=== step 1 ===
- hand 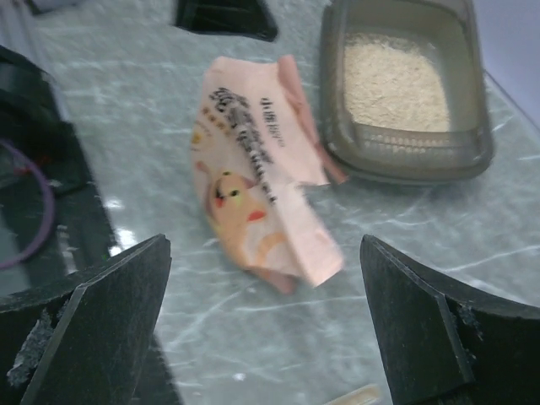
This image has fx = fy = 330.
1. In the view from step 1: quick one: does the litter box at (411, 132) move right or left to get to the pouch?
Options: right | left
left
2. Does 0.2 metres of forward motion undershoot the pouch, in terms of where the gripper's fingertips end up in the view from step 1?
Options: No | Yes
No
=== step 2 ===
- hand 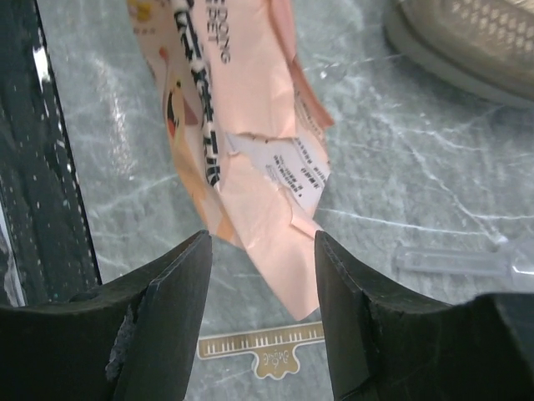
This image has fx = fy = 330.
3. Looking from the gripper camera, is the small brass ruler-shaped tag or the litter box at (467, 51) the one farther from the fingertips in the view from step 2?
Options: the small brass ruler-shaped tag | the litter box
the litter box
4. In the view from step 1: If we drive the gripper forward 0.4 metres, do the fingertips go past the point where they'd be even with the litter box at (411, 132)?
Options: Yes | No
Yes
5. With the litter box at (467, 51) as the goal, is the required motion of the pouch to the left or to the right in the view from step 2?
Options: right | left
right
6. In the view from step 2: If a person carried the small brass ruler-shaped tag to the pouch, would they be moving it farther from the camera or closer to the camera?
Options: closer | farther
closer
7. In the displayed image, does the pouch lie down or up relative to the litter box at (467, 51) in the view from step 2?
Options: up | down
down
